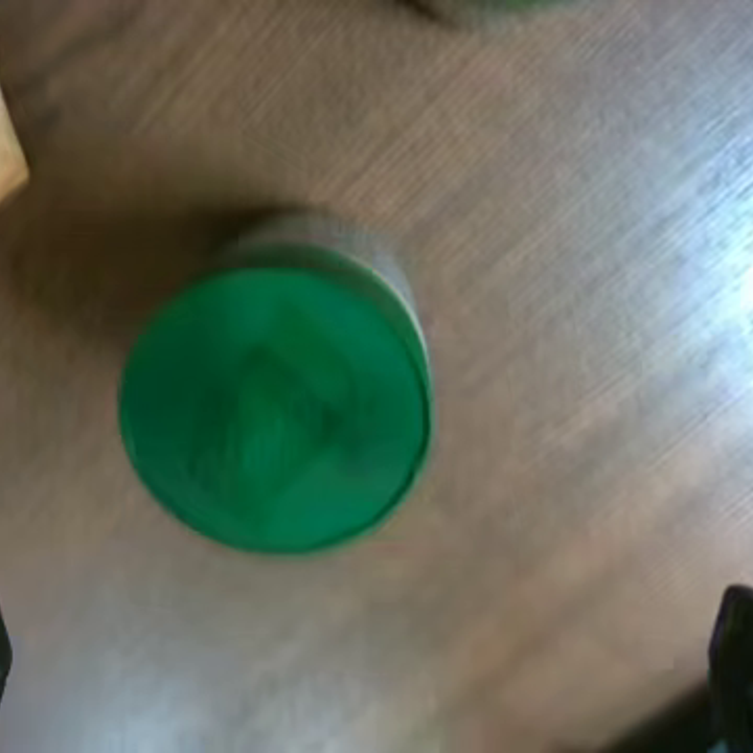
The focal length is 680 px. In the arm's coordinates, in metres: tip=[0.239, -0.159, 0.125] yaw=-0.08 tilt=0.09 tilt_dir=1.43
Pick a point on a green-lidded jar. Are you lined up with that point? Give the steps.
Green-lidded jar: at (277, 383)
Going straight down, the gripper lands at: (365, 457)
Offset right in the picture ≈ -0.017 m
Offset up in the picture ≈ 0.017 m
Picture right, in the arm's axes = (cos(yaw), sin(yaw)) = (cos(-0.08), sin(-0.08)) = (0.997, -0.080)
Picture up, in the arm's axes = (-sin(yaw), cos(yaw)) = (0.080, 0.997)
Move = offset right × picture right + offset up × picture up = -0.017 × (0.997, -0.080) + 0.017 × (0.080, 0.997) = (-0.016, 0.018) m
New position = tip + move = (0.239, -0.159) + (-0.016, 0.018) = (0.223, -0.141) m
Distance to move = √((-0.016)² + 0.018²) = 0.024 m
Lined up (within 0.02 m)? 0.024 ≥ 0.02, so no
